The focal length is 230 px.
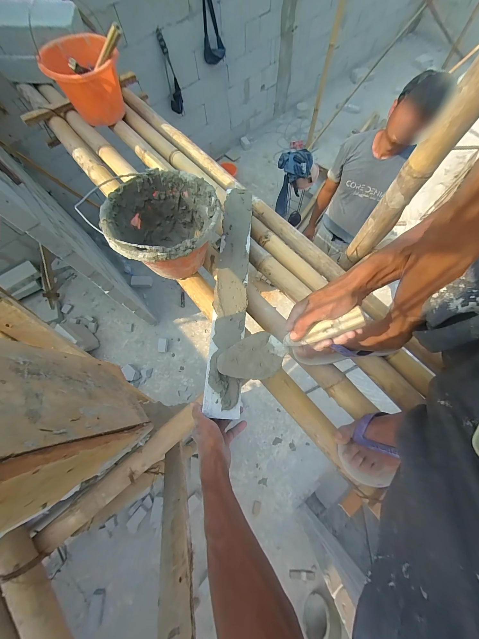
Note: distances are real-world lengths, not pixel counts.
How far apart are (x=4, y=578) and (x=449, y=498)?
28.64 inches

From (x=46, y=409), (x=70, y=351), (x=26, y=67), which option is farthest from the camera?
(x=26, y=67)

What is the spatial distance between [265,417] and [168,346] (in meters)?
1.17

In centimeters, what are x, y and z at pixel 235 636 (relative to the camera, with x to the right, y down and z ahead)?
(-0.3, 27.1, 19.9)

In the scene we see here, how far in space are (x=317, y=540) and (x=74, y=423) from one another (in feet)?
5.84

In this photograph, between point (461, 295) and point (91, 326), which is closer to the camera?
point (461, 295)

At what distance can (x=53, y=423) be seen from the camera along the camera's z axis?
0.30 metres

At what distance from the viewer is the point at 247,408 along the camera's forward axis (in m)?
2.14

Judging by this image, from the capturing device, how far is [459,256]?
0.753 ft

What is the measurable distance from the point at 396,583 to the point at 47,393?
0.42m

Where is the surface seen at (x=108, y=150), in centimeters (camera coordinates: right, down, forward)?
(-45.9, -59.4, 81.8)

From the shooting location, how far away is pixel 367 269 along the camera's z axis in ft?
1.08

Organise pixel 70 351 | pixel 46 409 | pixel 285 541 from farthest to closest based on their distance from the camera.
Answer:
pixel 285 541 > pixel 70 351 > pixel 46 409

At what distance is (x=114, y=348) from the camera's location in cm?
243.5

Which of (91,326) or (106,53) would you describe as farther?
(91,326)

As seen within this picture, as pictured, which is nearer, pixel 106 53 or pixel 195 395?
pixel 106 53

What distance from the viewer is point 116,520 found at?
1.82 m

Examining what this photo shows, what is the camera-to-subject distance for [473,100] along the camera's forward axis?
1.151 ft

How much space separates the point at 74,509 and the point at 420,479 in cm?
66.4

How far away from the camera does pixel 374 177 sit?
1219 mm

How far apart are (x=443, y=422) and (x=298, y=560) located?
237.3cm

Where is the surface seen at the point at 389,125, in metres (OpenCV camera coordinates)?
(0.656, -0.847, 1.018)

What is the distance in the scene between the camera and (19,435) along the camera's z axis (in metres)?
0.25
